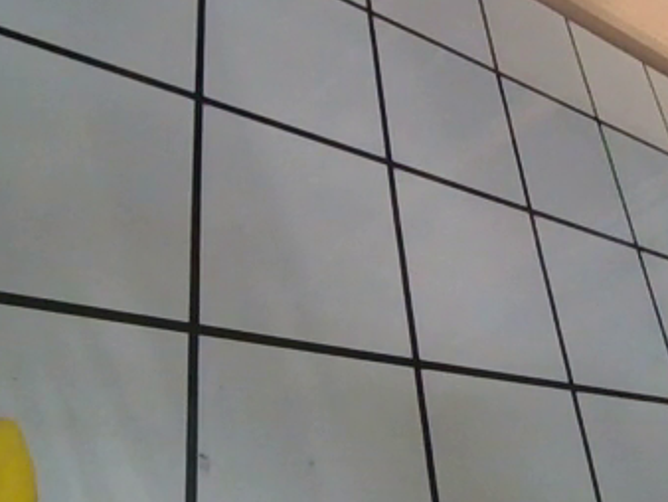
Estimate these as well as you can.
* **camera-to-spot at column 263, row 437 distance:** 10.8 inches.
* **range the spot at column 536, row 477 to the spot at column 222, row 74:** 8.7 inches.
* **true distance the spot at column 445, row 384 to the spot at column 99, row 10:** 8.2 inches.
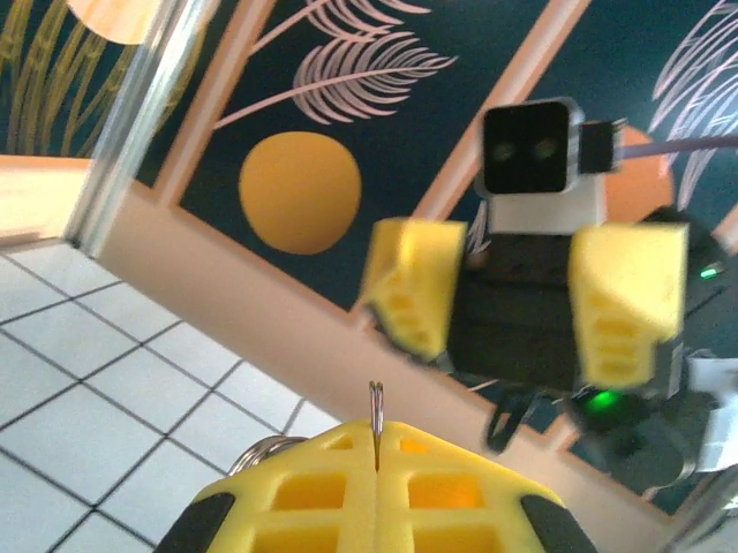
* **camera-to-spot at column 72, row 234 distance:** 26.9 inches.
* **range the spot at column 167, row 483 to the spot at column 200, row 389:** 5.5 inches.
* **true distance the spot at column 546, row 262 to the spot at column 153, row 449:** 15.6 inches.
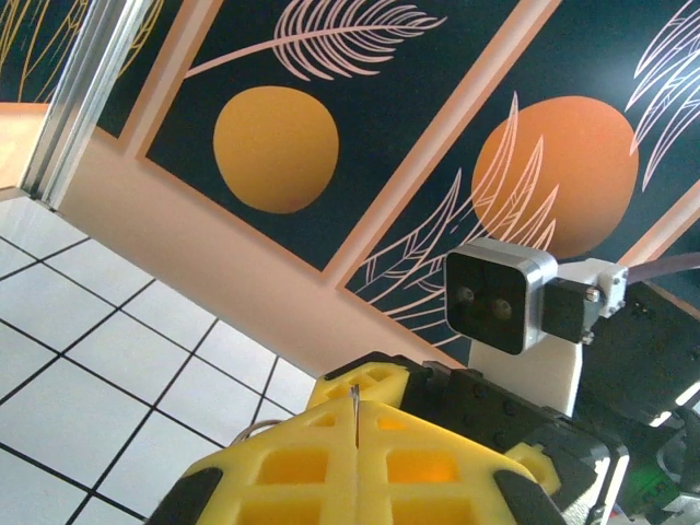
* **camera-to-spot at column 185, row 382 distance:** 18.8 inches.
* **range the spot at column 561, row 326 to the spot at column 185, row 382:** 16.6 inches.
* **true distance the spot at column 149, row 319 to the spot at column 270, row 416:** 7.4 inches.
